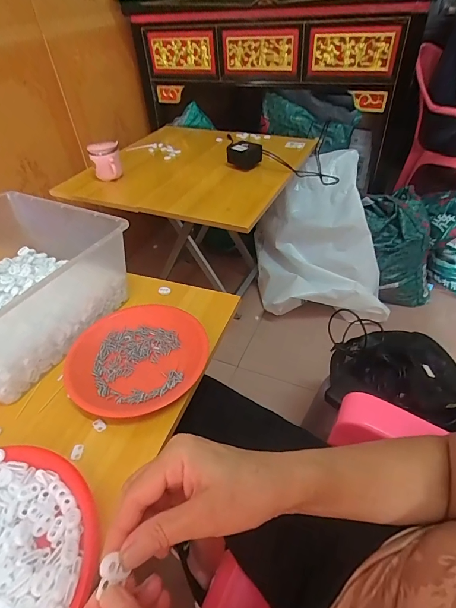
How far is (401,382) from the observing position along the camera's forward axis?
631 mm

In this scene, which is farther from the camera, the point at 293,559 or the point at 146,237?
the point at 146,237

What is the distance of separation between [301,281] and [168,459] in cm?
91.4

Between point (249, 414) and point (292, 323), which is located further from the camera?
point (292, 323)

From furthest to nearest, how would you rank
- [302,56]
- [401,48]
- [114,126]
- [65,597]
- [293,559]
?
[114,126] > [302,56] > [401,48] > [293,559] > [65,597]

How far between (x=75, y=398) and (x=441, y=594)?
403 millimetres

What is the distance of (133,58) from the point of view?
1.157 meters

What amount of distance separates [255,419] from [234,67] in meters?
1.085

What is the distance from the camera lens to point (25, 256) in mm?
652

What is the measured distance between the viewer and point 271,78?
43.15 inches

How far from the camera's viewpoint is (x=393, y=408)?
1.425ft

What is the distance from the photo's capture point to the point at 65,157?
1.076 metres

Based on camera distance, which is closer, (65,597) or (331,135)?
(65,597)

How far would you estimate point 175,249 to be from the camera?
115.2cm

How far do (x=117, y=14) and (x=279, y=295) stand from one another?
984 millimetres

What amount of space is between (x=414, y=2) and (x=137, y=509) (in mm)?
1039

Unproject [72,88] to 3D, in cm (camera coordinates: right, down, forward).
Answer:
(-45.8, -63.3, 103.6)

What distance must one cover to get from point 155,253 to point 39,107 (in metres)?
0.502

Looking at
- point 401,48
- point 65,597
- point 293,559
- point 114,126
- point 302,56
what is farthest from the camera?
point 114,126

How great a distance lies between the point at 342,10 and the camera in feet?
2.730

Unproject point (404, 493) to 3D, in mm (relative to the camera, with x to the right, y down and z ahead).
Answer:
(154, 166, 308)

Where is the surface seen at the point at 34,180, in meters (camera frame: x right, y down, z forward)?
(-0.550, -0.350, 1.001)

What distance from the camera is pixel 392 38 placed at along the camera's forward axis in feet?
2.852
